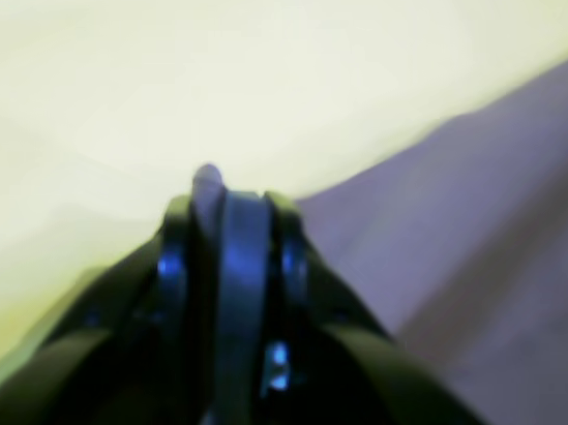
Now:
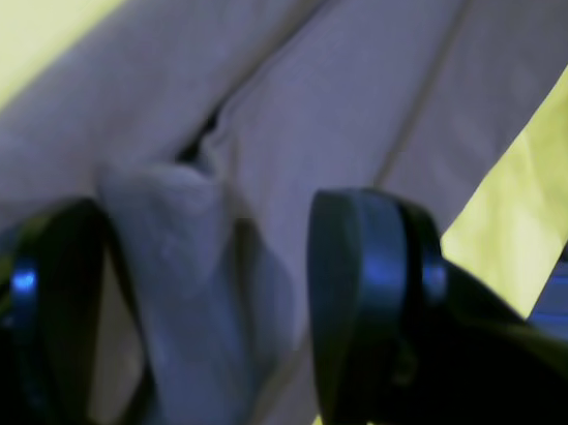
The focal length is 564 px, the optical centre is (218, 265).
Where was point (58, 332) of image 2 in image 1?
on the gripper
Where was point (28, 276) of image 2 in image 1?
moved
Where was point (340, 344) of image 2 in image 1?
on the gripper
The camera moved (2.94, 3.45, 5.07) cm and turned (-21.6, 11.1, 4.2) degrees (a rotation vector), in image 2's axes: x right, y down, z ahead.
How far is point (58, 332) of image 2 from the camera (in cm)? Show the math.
Same point in image 1: it moves with the camera, so can't triangulate
Depth ~ 9.2 cm
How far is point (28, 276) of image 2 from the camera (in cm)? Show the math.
Same point in image 1: it moved, so can't triangulate
Depth ~ 8.3 cm
